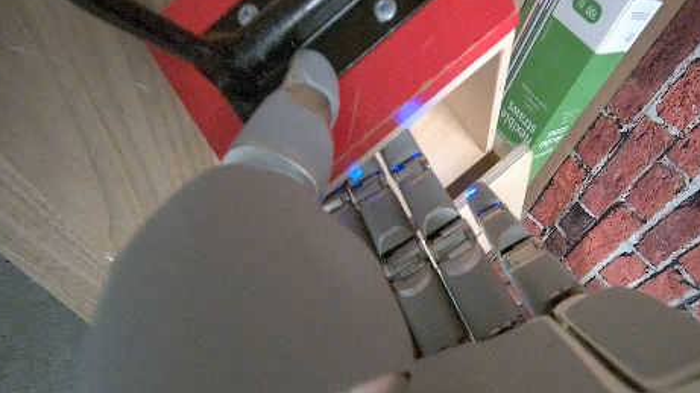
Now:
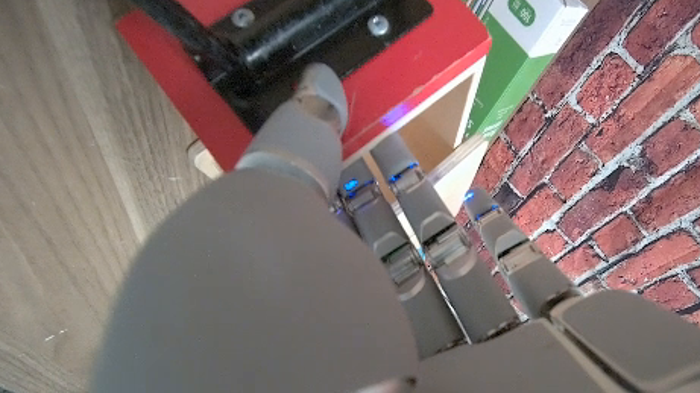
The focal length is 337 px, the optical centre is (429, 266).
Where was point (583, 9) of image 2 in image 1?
[657, 2]
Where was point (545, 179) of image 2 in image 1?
[621, 198]
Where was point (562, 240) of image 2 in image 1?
[642, 264]
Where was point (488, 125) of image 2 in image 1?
[550, 130]
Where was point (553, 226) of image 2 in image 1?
[631, 249]
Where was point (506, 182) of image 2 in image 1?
[577, 202]
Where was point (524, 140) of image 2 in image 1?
[597, 157]
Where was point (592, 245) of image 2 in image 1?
[680, 269]
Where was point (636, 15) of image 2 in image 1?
out of view
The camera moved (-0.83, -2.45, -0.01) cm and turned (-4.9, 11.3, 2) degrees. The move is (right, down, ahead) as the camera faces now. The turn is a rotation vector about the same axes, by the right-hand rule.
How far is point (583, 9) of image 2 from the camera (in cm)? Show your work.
Same point in image 1: (657, 2)
Lens distortion: small, but non-square pixels can throw off triangulation
Depth by eye ≈ 26.5 cm
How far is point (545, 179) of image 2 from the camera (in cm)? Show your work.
Same point in image 1: (621, 198)
Lens distortion: small, but non-square pixels can throw off triangulation
Depth by eye ≈ 70.4 cm
